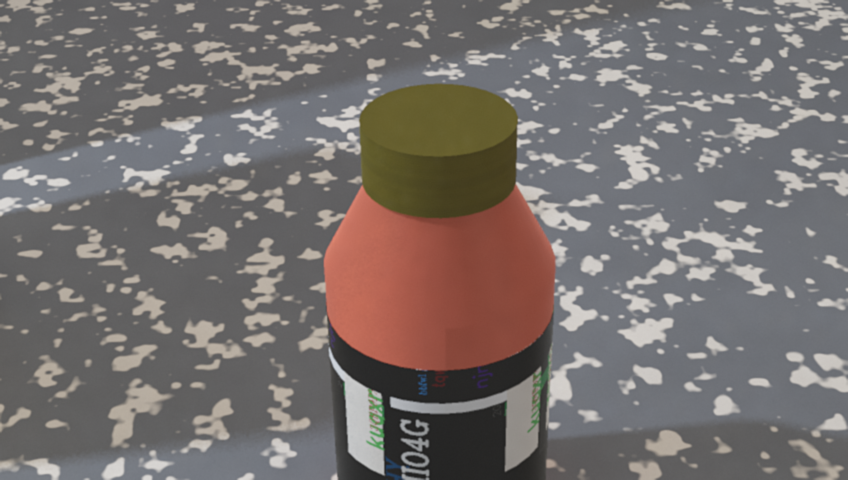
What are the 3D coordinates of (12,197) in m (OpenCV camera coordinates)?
(-0.134, -0.014, 0.432)

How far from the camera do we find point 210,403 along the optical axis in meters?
0.342

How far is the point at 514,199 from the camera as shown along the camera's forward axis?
0.254 meters

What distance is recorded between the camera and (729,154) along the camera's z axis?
1.478 feet

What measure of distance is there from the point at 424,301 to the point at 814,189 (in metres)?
0.224

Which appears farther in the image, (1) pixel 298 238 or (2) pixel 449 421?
(1) pixel 298 238

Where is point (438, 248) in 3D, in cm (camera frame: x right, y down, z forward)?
(0.3, 0.2, 24.6)

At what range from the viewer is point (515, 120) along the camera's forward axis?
0.249 metres

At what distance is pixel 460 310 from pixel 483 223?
1.7 cm

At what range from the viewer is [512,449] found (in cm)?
27.0

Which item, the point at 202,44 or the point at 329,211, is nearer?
the point at 329,211

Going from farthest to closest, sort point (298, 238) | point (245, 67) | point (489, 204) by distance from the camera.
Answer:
1. point (245, 67)
2. point (298, 238)
3. point (489, 204)

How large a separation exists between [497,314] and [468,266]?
11mm

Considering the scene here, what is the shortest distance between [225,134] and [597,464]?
0.207 metres

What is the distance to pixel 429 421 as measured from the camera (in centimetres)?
25.9

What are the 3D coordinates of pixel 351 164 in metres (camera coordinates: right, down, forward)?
(-0.025, -0.026, 0.448)

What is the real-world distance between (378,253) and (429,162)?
0.022 meters

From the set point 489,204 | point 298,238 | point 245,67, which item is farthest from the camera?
point 245,67

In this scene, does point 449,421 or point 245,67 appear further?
point 245,67

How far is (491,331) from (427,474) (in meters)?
0.036

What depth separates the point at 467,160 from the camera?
23.9cm

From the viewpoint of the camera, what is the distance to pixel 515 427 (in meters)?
0.267

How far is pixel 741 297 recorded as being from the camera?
379mm
